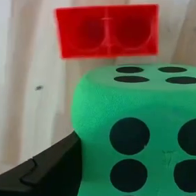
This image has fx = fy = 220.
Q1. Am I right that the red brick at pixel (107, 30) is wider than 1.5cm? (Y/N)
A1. Y

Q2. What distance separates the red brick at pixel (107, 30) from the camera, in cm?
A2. It's 13.9cm away.

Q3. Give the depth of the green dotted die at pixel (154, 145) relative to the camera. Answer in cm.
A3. Its depth is about 8.8cm.

